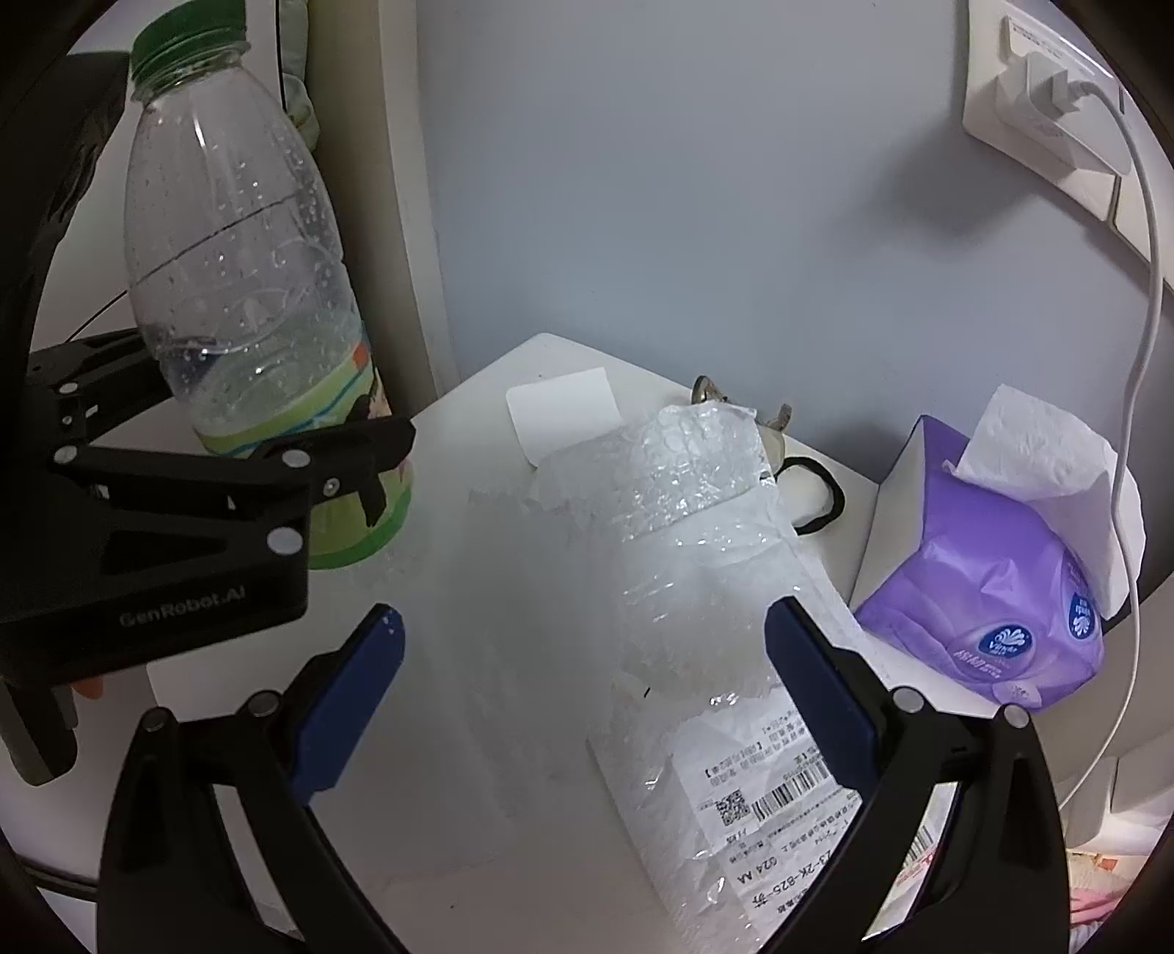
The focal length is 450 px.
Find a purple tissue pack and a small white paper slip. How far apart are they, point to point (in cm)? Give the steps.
Purple tissue pack: at (963, 581), depth ≈ 11.4 cm
Small white paper slip: at (572, 409), depth ≈ 24.6 cm
Difference in the image plane ≈ 15.8 cm
Depth difference = 24.6 - 11.4 = 13.2 cm
Straight-line distance = √(difference in the image plane² + depth difference²) = √(15.8² + 13.2²) = 20.6 cm
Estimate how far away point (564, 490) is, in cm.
16.3
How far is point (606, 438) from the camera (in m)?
0.166
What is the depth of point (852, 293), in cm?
17.6
